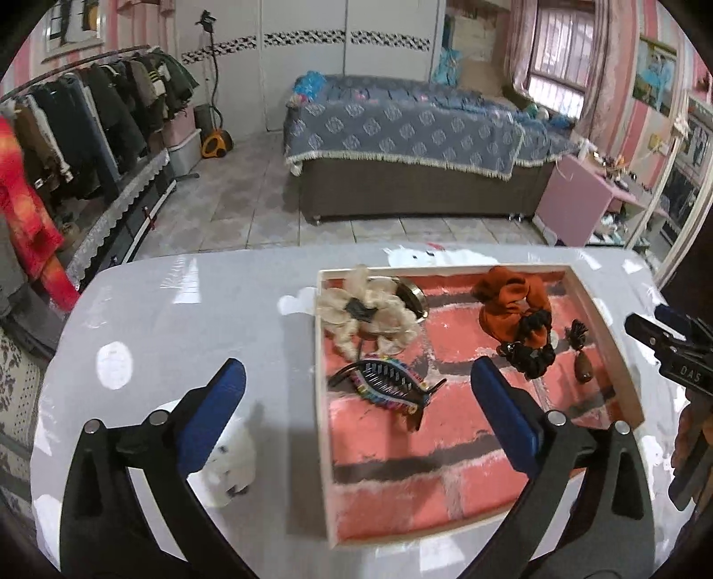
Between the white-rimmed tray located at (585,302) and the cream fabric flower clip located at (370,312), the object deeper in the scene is the white-rimmed tray.
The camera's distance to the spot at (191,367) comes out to 21.6cm.
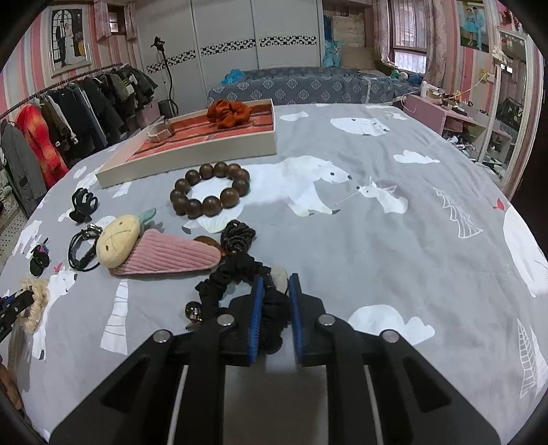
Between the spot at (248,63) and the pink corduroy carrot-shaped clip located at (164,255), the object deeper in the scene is the spot at (248,63).
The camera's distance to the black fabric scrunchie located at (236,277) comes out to 14.3cm.
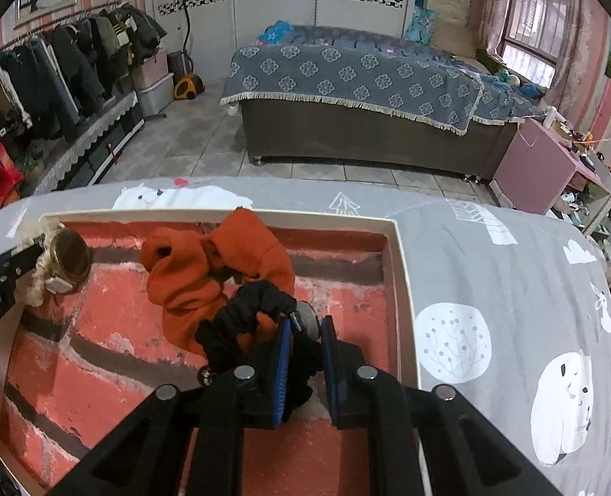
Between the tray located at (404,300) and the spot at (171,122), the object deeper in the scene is the spot at (171,122).
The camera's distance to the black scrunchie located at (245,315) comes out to 11.2cm.
